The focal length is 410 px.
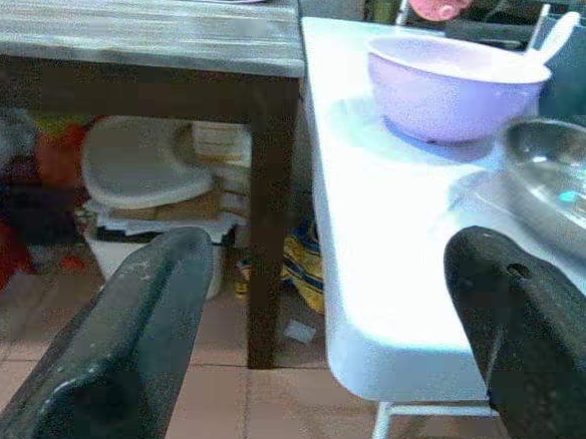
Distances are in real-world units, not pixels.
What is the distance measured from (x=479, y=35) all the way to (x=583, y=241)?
54.6cm

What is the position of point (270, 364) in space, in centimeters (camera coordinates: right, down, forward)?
(-5.1, 33.2, 94.0)

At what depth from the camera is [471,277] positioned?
0.289ft

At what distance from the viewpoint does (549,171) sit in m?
0.286

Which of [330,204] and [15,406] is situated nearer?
[15,406]

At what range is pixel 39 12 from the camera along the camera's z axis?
58.3cm

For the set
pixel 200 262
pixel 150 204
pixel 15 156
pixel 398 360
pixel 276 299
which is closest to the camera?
pixel 200 262

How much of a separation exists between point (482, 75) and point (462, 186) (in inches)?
6.04

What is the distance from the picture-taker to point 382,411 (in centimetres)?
73.4

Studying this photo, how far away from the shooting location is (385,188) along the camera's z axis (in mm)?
263

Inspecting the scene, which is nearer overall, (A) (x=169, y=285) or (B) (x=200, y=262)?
(A) (x=169, y=285)

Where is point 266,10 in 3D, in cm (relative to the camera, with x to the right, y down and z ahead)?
(-4.6, -36.5, 72.6)

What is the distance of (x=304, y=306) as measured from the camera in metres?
1.085

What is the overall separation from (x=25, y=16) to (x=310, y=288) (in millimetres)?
699

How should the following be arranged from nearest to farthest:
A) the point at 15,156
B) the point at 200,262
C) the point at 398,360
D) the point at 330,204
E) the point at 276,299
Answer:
1. the point at 200,262
2. the point at 398,360
3. the point at 330,204
4. the point at 276,299
5. the point at 15,156

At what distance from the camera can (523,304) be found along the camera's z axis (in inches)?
2.70

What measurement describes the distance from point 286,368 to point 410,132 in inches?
29.41

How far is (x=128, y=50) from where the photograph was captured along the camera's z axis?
0.478 m

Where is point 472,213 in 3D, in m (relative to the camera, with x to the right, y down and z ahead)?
(0.107, -0.003, 0.243)

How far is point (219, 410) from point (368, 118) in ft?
2.407

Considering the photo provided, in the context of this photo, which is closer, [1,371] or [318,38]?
[318,38]

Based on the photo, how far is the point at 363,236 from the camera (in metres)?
0.225

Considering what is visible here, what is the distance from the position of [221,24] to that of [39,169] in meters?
0.750
